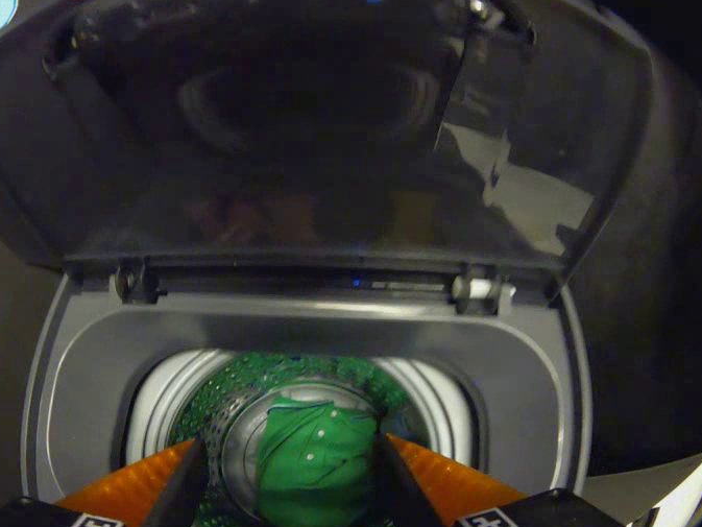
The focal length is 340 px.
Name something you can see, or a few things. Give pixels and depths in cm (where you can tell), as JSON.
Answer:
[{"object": "drum", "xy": [242, 388]}, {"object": "green garment", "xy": [313, 477]}, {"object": "top-loading washing machine", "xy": [92, 383], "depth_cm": 17.2}, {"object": "lid", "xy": [294, 112], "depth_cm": 13.0}]

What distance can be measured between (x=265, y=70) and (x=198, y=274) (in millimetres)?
149

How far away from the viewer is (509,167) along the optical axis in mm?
152

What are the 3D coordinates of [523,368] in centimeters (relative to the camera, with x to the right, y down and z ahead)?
(11.5, 7.1, 19.2)

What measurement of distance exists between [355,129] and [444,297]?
0.125 m

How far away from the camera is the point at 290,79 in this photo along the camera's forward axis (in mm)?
117

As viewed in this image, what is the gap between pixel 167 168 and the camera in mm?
144

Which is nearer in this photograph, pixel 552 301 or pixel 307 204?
pixel 307 204

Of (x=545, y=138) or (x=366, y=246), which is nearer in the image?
(x=545, y=138)

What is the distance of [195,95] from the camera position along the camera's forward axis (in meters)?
0.117

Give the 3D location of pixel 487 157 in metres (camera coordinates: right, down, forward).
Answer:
(0.067, -0.060, 0.148)

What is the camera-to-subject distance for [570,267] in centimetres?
20.1

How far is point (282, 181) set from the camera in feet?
0.521

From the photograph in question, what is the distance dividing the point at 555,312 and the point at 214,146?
0.770 ft

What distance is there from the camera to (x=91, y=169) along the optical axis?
13.4cm

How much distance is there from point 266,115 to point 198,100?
30 millimetres

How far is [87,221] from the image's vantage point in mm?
161

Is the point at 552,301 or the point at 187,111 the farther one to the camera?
the point at 552,301
